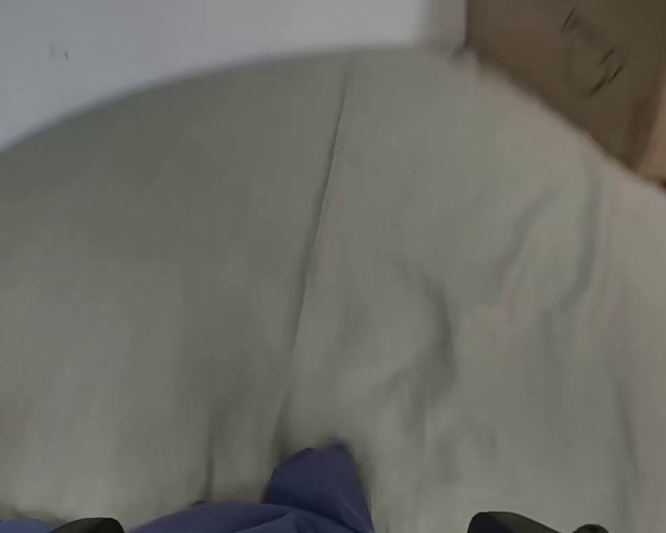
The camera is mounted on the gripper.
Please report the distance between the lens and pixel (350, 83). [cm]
58.5cm
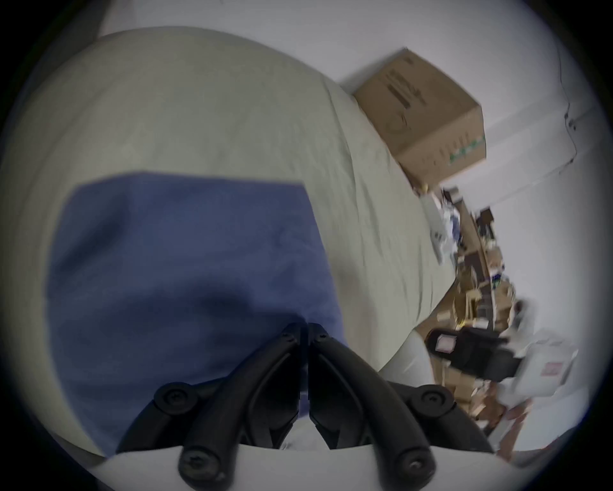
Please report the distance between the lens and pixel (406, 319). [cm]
28.4cm
